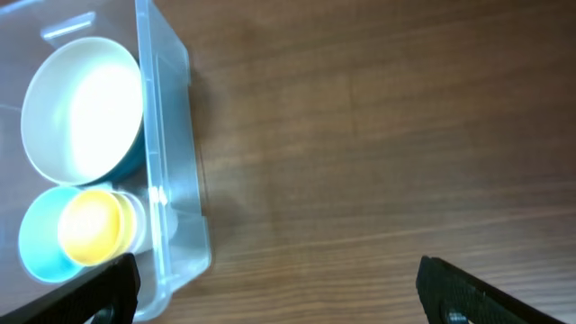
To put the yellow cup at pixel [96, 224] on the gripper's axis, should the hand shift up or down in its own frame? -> down
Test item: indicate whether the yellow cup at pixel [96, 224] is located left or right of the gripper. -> left
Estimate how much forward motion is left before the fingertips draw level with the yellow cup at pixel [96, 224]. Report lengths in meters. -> 0.169 m
